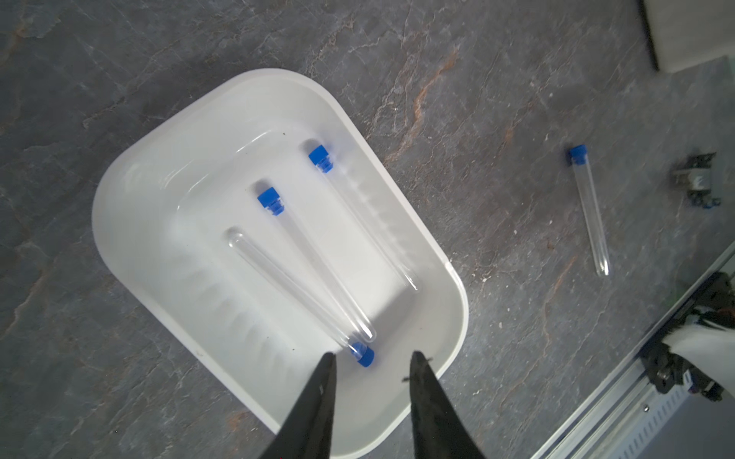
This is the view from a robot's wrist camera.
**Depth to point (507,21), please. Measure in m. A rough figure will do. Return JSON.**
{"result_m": 0.28}

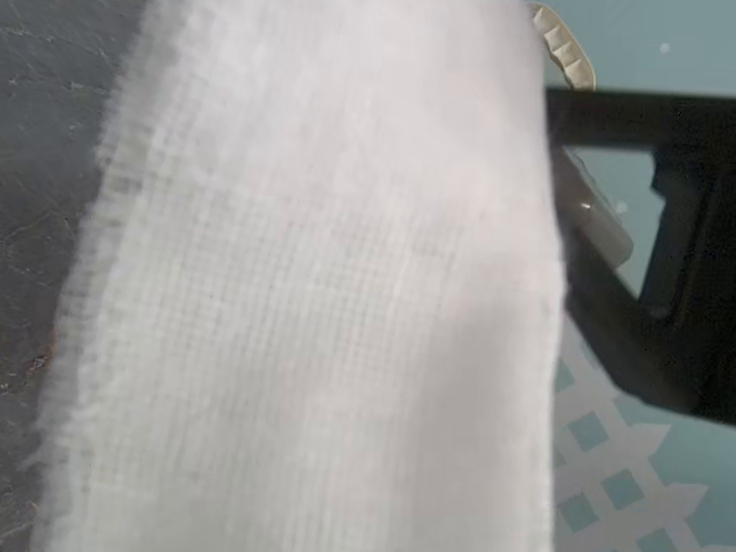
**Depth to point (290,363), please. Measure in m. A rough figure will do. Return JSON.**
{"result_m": 0.07}

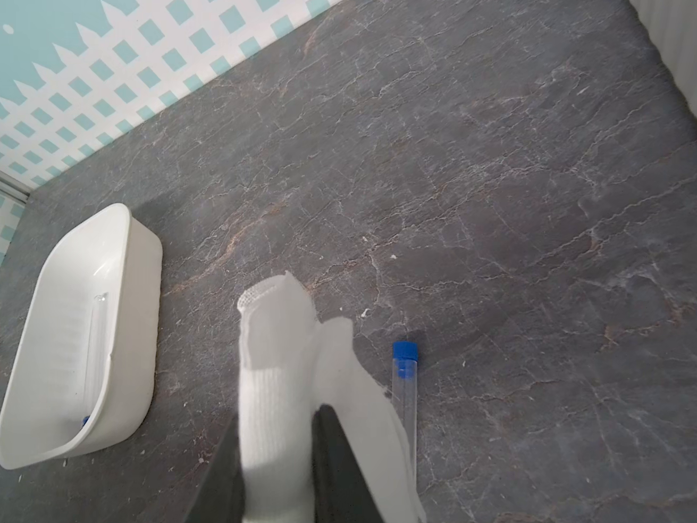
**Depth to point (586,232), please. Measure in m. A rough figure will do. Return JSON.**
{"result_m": 0.26}

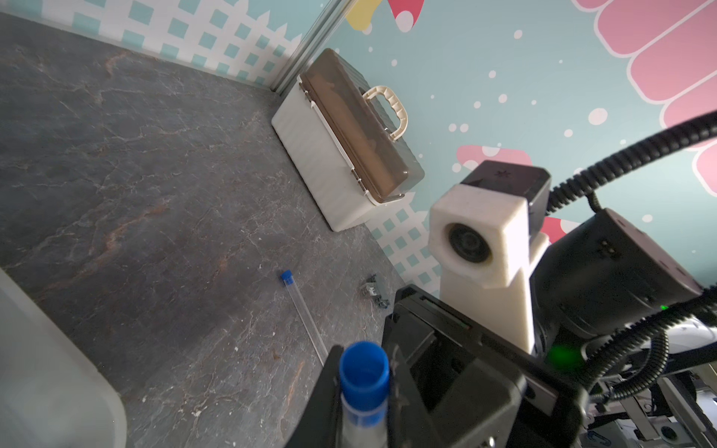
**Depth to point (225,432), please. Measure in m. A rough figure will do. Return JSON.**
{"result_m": 0.25}

